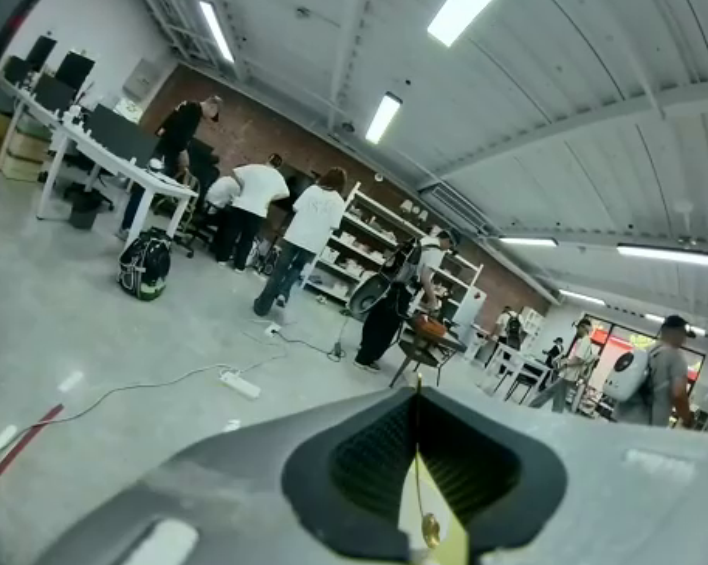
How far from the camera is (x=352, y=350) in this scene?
2.58 metres

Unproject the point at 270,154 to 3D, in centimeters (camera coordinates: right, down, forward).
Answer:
(-163.3, -233.2, 401.0)

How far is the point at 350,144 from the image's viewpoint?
13.325 feet

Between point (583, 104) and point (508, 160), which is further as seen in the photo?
point (508, 160)

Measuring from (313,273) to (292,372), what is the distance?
7.729 feet

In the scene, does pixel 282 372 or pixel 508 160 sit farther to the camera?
pixel 508 160

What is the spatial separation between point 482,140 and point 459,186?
1.34 meters

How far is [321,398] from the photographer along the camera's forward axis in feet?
5.14

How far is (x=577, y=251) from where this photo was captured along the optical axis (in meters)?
2.86

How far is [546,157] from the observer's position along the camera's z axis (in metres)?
1.74

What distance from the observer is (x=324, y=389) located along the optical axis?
5.566 feet

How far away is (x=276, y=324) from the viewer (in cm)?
232.5

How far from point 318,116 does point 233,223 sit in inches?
103.25

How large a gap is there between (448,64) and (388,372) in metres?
3.15

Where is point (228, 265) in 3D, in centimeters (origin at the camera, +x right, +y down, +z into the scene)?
(-170.6, -21.2, 311.1)

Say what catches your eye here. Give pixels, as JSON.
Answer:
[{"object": "spoon", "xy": [415, 479]}]

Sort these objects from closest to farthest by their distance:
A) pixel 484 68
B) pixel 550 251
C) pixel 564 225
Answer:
pixel 484 68 → pixel 564 225 → pixel 550 251

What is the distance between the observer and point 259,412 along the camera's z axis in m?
1.20
